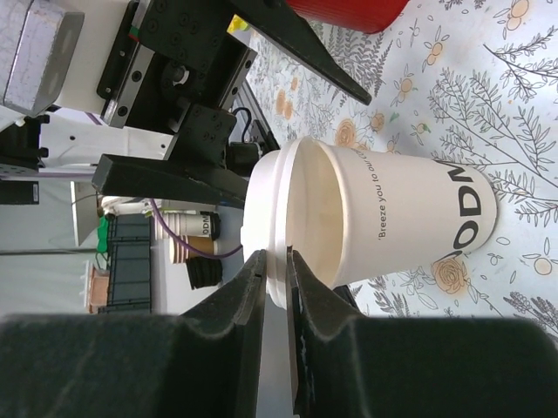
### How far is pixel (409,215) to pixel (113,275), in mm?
Straight-line distance, pixel (409,215) to pixel (113,275): 2786 millimetres.

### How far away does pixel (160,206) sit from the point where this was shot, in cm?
Pixel (160,206) appears at a camera distance of 101.7 centimetres.

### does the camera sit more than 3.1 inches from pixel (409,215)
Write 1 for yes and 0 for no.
1

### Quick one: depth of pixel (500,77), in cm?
Pixel (500,77) lies at roughly 20.9 centimetres from the camera.

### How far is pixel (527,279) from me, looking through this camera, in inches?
From where the picture was taken, pixel (527,279) is about 7.6 inches away.

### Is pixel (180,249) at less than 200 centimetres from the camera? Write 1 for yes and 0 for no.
1

